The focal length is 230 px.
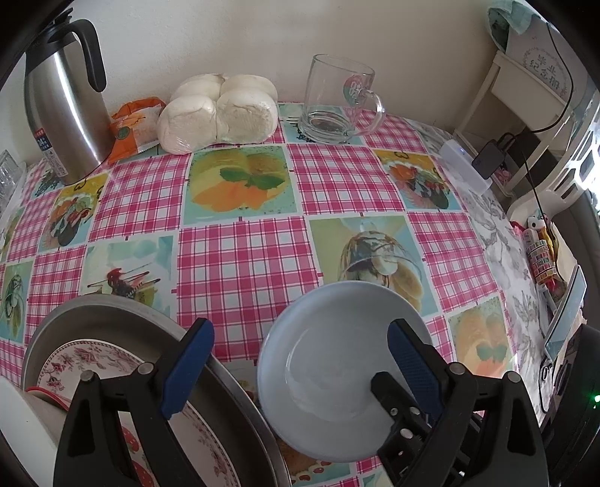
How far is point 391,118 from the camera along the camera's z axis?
0.359m

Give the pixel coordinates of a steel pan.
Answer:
(113, 311)

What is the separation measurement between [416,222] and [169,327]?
0.263m

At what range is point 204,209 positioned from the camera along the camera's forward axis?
211 mm

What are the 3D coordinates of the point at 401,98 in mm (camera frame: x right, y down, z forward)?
(220, -344, 374)

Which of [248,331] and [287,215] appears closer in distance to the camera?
[248,331]

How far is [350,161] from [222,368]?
271mm

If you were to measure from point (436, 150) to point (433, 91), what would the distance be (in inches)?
7.09

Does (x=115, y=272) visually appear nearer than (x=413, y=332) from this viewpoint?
No

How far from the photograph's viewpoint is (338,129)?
27.4 centimetres

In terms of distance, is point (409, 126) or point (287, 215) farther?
point (409, 126)

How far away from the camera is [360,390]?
13.7cm

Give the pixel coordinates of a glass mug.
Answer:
(338,101)

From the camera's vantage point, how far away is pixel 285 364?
13.5 centimetres

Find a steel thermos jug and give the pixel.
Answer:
(64,109)

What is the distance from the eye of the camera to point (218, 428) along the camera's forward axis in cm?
9.3

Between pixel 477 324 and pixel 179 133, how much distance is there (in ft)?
1.335

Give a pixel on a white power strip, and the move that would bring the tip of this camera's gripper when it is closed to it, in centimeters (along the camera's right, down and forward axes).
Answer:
(465, 169), offset (29.5, -19.2, 17.7)

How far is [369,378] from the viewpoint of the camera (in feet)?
0.463

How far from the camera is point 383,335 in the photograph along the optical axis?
0.148 m

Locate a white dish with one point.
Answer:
(15, 431)

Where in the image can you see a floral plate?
(75, 363)

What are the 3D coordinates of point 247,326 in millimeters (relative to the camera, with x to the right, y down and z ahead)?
(-40, 54, 172)
